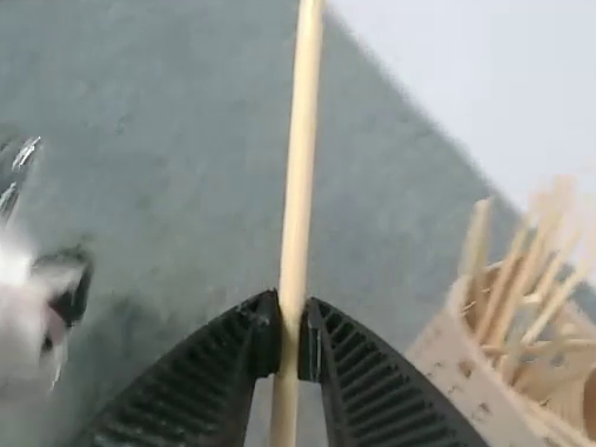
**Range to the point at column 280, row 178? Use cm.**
about 53.6 centimetres

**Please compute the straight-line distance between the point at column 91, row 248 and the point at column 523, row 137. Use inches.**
about 16.7 inches

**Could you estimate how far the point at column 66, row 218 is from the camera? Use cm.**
about 46.3 centimetres

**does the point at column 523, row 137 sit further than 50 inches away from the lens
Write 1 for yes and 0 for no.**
0

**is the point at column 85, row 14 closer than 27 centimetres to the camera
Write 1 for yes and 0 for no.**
0

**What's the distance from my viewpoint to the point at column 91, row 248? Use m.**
about 0.449 metres

